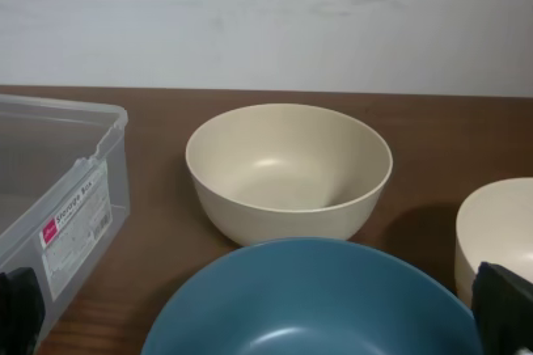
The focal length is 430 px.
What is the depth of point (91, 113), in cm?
34.0
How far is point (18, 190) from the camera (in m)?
0.396
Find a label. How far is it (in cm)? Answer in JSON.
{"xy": [71, 233], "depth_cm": 27.0}
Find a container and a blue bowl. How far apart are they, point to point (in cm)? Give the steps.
Container: at (12, 160), depth ≈ 37.9 cm
Blue bowl: at (304, 304), depth ≈ 26.4 cm
Difference across the image ≈ 25.9 cm
Depth difference = 37.9 - 26.4 = 11.5 cm
Distance = √(difference across the image² + depth difference²) = √(25.9² + 11.5²) = 28.3 cm
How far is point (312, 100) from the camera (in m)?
0.608
